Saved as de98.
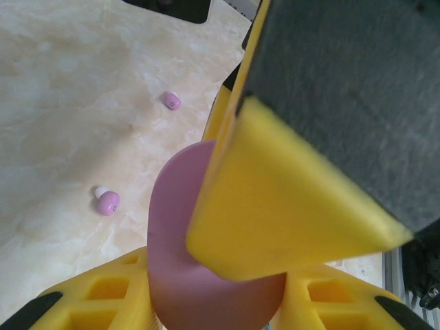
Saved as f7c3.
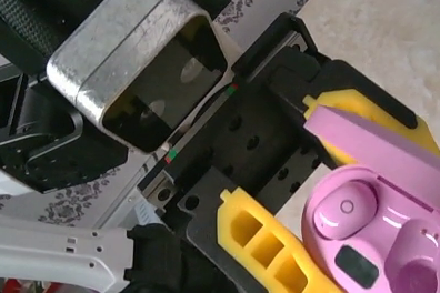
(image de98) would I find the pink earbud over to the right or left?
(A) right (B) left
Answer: (B) left
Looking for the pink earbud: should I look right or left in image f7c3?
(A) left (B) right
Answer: (B) right
